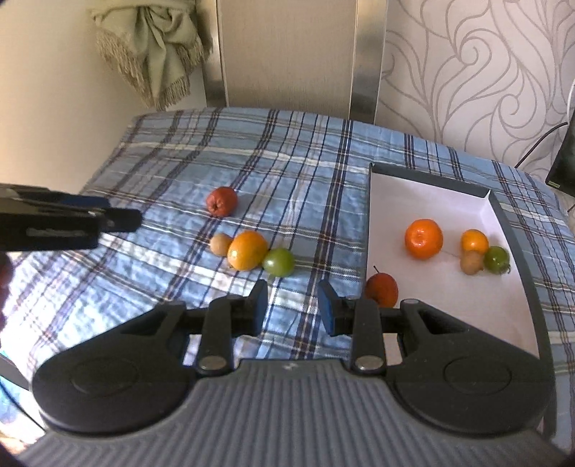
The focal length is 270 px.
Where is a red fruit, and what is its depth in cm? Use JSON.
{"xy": [222, 200], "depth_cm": 28.1}
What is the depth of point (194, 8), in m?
0.404
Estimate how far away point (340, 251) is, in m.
0.258
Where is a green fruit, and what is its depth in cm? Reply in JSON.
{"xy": [278, 263], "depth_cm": 22.8}
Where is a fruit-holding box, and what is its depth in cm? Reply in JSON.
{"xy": [502, 305], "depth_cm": 19.5}
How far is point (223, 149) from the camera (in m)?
0.407
